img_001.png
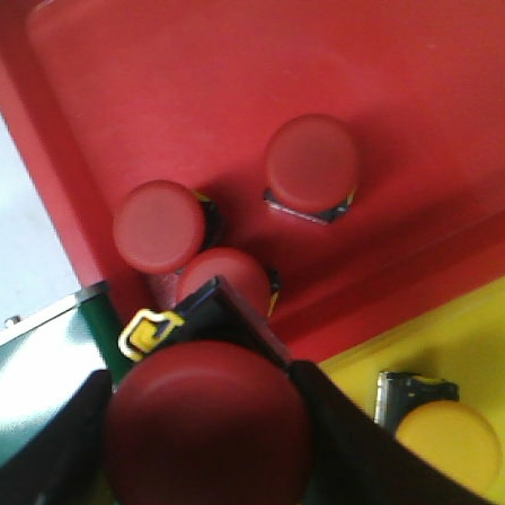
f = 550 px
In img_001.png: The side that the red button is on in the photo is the left.
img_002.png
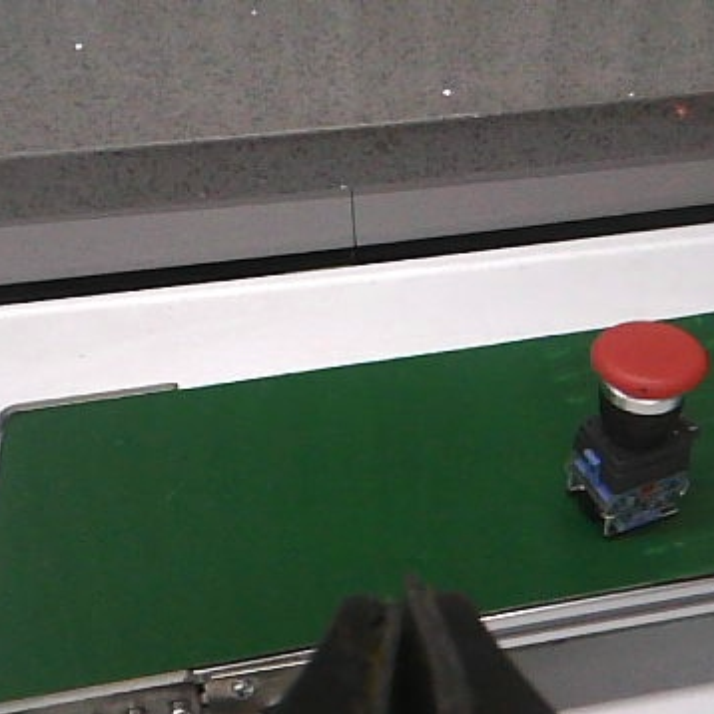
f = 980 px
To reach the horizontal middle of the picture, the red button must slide left.
